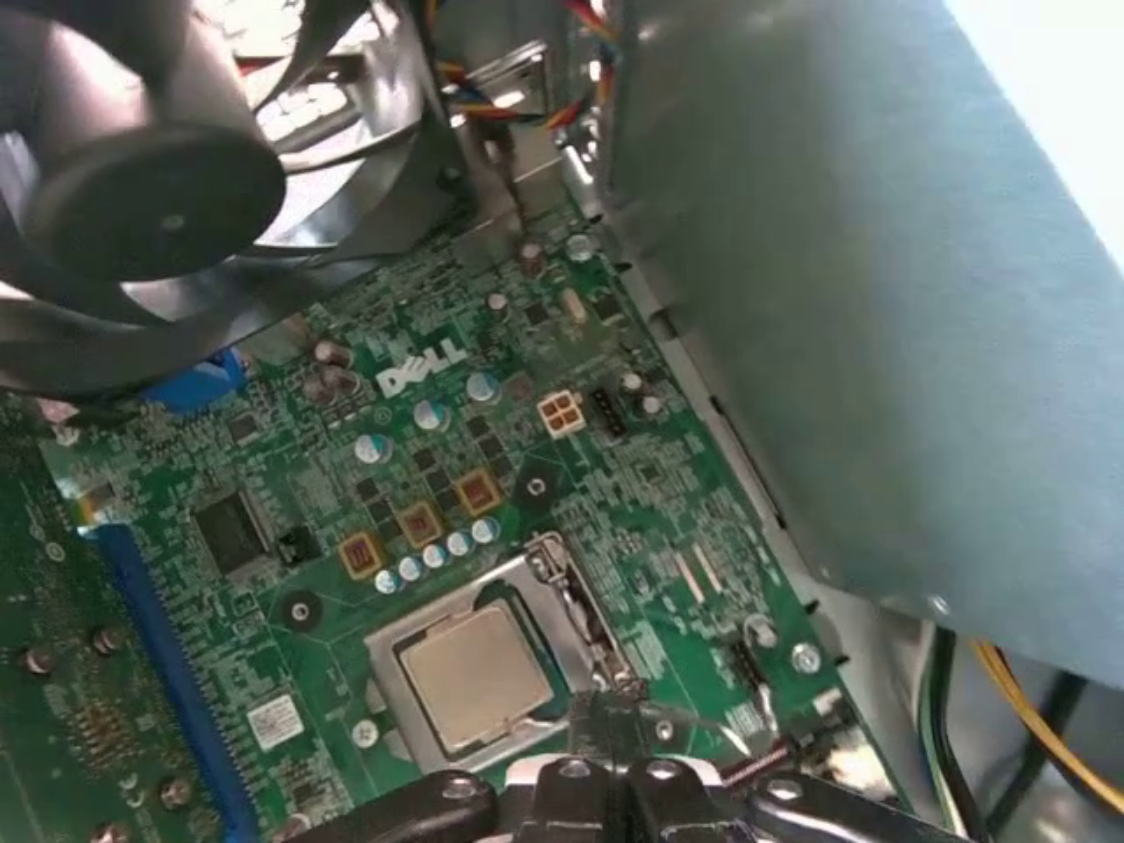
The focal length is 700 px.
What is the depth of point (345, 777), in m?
0.19
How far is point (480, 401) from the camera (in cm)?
19.6
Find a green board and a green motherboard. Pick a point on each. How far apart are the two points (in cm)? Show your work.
Green board: pixel (650, 510), depth ≈ 19.6 cm
Green motherboard: pixel (360, 531), depth ≈ 19.0 cm
Difference in the image plane ≈ 8.0 cm
Depth difference = 19.6 - 19.0 = 0.6 cm
Straight-line distance = √(difference in the image plane² + depth difference²) = √(8.0² + 0.6²) = 8.0 cm
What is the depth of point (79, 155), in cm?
8.8
